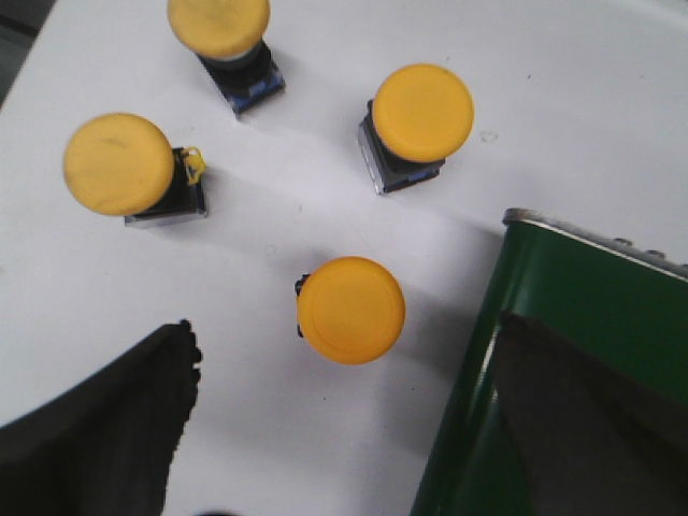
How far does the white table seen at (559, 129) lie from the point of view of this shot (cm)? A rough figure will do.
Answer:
28 centimetres
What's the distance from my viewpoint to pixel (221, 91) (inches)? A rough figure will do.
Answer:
10 inches
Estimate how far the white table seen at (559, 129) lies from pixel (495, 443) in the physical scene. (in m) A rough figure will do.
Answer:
0.17 metres
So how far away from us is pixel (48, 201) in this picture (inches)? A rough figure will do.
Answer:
10 inches
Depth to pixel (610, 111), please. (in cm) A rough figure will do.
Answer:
28 centimetres
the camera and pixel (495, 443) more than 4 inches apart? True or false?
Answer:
True
